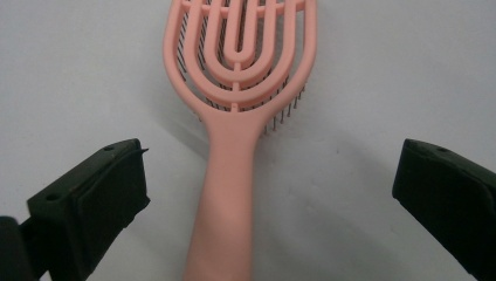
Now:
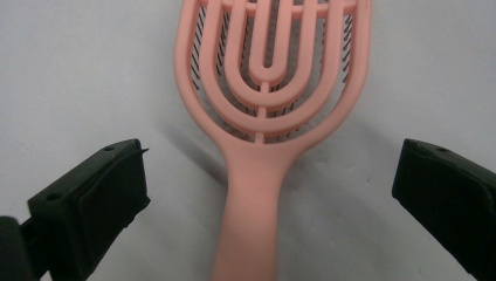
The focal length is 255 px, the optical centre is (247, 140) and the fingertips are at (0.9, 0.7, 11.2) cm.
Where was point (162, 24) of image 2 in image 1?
[155, 37]
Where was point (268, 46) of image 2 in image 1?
[239, 37]
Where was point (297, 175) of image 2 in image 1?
[274, 149]
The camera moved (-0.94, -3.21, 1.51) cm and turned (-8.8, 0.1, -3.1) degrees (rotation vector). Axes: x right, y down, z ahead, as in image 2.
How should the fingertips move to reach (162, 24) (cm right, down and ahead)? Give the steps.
In image 1: (155, 37)
Lens distortion: small
Without the rotation = (155, 37) rotated by (8.8, -0.1, 3.1) degrees = (154, -17)
Disparity in y = -17 - 24 = -41 px
Pixels from centre = -17 - 140 = -157 px
Depth = (focal length · move down - pixels from centre · move ahead) / disparity = (255 · (-3.21) - (-157) · 1.51) / (-41) = (-818.55 - (-237.07)) / (-41) = -581.48 / (-41) = 14.2 cm
Right of the camera = (x - centre x) · depth / focal length = (162 - 247) · 14.2 / 255 = -4.7 cm
Down from the camera = (y - centre y) · depth / focal length = (24 - 140) · 14.2 / 255 = -6.5 cm
From the fingertips = (right, down, depth) - fingertips = (-4.7, -6.5, 14.2) - (0.9, 0.7, 11.2) = (-5.6, -7.2, 3.0) cm
Between the fingers? no
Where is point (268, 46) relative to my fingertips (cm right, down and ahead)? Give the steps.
In image 1: (239, 37)
Lens distortion: small
Without the rotation = (239, 37) rotated by (8.8, -0.1, 3.1) degrees = (245, -12)
Disparity in y = -12 - 46 = -58 px
Pixels from centre = -12 - 140 = -152 px
Depth = (focal length · move down - pixels from centre · move ahead) / disparity = (255 · (-3.21) - (-152) · 1.51) / (-58) = (-818.55 - (-229.52)) / (-58) = -589.03 / (-58) = 10.2 cm
Right of the camera = (x - centre x) · depth / focal length = (268 - 247) · 10.2 / 255 = 0.8 cm
Down from the camera = (y - centre y) · depth / focal length = (46 - 140) · 10.2 / 255 = -3.8 cm
From the fingertips = (right, down, depth) - fingertips = (0.8, -3.8, 10.2) - (0.9, 0.7, 11.2) = (-0.1, -4.5, -1.0) cm
Between the fingers? no
